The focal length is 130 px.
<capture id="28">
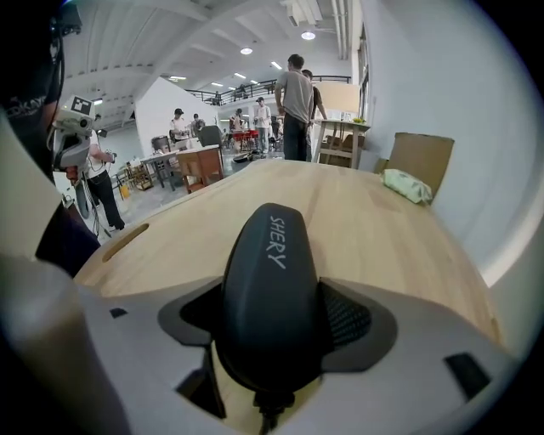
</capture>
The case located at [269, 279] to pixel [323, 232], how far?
4.4 inches
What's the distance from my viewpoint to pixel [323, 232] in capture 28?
6.7 inches
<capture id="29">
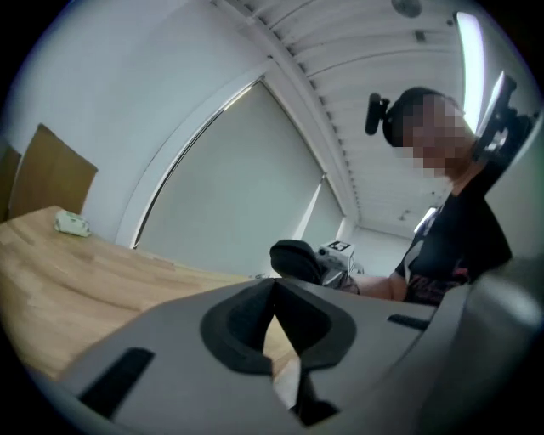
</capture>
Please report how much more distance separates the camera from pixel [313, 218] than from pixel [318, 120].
30.9 inches
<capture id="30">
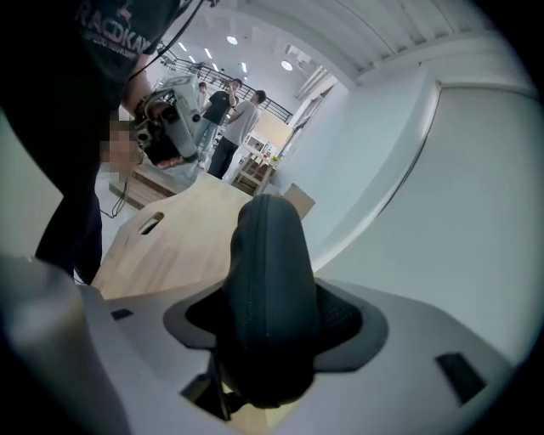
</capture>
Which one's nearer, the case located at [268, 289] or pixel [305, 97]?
the case located at [268, 289]
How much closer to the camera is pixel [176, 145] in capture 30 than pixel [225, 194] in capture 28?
5.5 inches
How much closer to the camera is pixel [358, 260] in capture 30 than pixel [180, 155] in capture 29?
4.0 inches
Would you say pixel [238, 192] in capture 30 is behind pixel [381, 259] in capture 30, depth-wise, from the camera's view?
yes
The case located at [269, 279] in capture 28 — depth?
3.6 inches
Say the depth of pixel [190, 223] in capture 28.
7.4 inches
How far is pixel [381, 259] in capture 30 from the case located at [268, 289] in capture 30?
29.3 inches
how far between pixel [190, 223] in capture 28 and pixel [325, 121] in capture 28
53.8 inches
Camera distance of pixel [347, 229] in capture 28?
6.9 inches
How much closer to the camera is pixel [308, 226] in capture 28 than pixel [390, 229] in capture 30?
14.0 inches
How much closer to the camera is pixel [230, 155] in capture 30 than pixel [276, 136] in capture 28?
74.6 inches
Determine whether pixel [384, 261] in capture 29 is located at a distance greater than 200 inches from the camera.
no
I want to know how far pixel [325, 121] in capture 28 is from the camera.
39.6 inches
